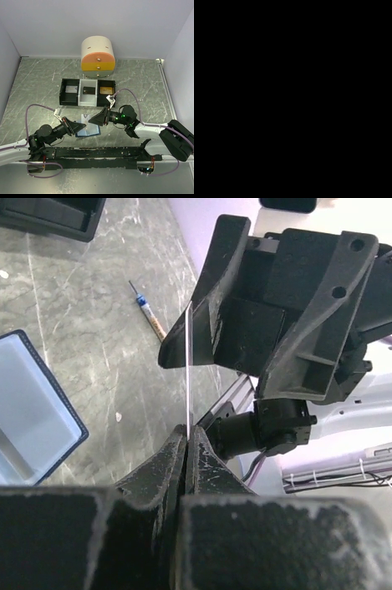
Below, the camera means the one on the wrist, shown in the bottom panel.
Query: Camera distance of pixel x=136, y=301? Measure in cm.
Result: Depth: 43.5 centimeters.
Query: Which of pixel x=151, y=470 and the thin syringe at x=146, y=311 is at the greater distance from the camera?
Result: Probably the thin syringe at x=146, y=311.
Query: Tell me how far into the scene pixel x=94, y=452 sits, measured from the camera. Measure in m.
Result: It's roughly 0.296 meters from the lens.
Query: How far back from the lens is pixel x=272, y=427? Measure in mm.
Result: Maybe 443 millimeters.
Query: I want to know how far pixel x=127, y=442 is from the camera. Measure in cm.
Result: Maybe 34.0 centimeters.
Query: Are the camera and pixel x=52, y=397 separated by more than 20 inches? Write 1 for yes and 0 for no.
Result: 0
